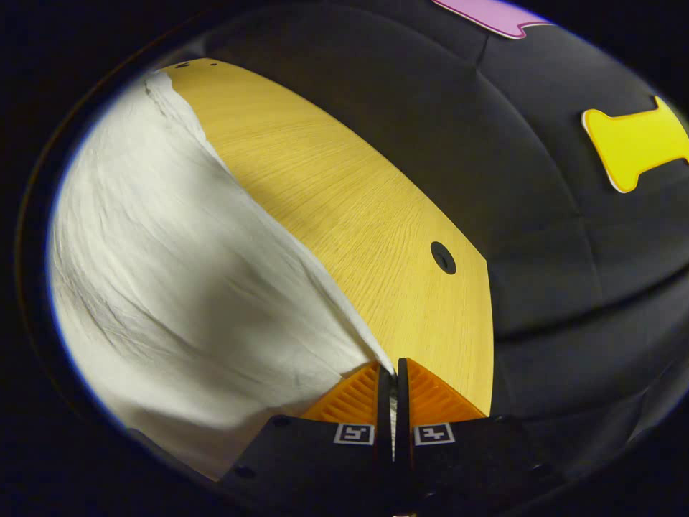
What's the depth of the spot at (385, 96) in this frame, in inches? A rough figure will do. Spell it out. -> eleven inches
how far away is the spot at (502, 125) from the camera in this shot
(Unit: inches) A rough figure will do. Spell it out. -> nine inches
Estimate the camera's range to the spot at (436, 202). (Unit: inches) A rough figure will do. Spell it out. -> sixteen inches
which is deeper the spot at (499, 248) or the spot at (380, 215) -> the spot at (499, 248)
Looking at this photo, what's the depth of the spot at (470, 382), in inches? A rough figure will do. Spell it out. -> nine inches
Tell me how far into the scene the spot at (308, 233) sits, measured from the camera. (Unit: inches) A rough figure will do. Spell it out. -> eight inches
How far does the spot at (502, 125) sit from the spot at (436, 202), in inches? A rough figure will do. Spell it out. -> eight inches
